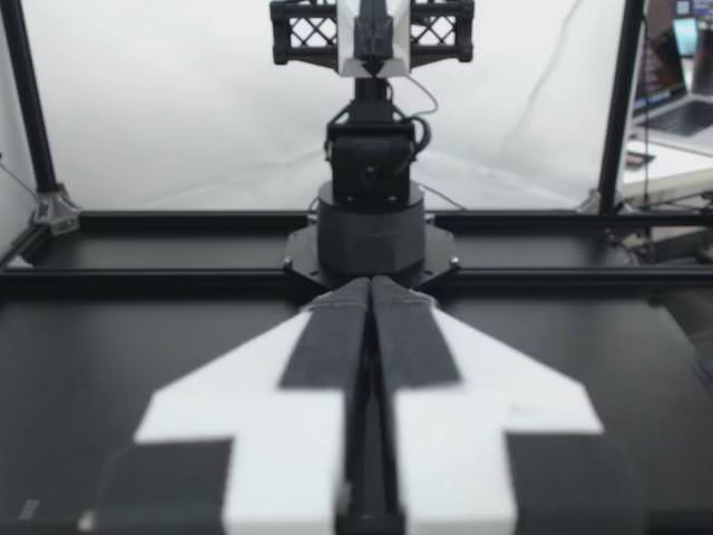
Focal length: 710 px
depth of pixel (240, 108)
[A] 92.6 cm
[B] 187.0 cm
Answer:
[A] 92.6 cm
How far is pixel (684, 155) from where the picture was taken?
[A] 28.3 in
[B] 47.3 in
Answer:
[B] 47.3 in
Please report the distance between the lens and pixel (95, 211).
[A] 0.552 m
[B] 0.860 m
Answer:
[B] 0.860 m
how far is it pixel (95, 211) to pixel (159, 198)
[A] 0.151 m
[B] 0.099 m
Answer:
[B] 0.099 m
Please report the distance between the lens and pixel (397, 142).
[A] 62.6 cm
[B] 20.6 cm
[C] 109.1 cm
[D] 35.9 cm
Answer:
[A] 62.6 cm
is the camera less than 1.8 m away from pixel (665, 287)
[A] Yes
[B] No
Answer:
[A] Yes
